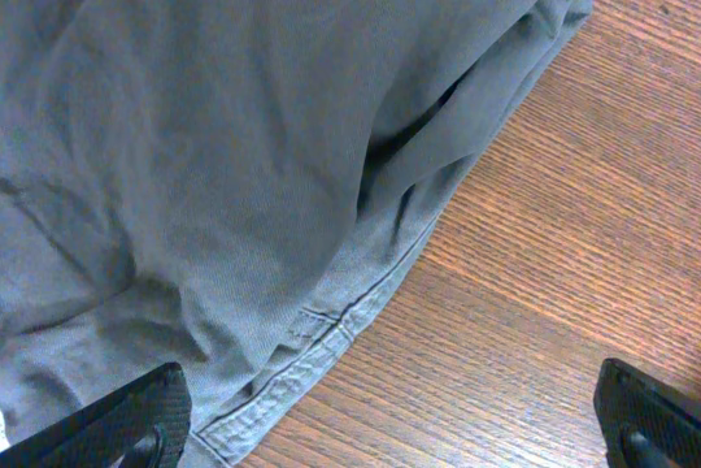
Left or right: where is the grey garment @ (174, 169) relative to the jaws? left
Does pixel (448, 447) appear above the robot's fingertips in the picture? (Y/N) N
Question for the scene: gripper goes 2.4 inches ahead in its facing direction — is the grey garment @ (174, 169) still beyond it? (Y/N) N
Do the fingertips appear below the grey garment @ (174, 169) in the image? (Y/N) Y
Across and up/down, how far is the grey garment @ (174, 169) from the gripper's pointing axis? left by 2.3 inches, up by 1.5 inches
